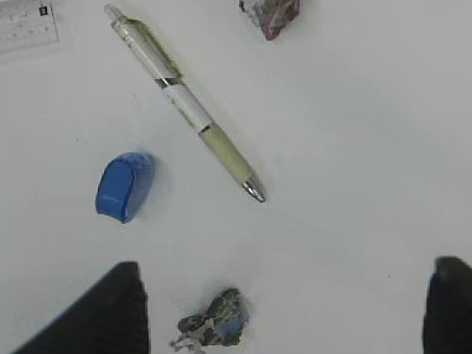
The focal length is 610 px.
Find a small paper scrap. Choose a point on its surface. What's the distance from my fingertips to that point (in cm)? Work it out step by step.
Where the fingertips would meet: at (282, 277), depth ~ 12.1 cm
Small paper scrap: at (214, 323), depth ~ 34.2 cm
Ahead = object depth - fingertip depth = 34.2 - 12.1 = 22.1 cm
Right of the fingertips ~ -4.0 cm
Down from the fingertips ~ 7.2 cm
Straight-line distance = sqrt(ahead**2 + right**2 + down**2) = sqrt(22.1**2 + (-4.0)**2 + 7.2**2) = 23.6 cm
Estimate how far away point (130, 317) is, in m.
0.10
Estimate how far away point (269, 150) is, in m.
0.36
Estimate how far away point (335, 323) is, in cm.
36.0
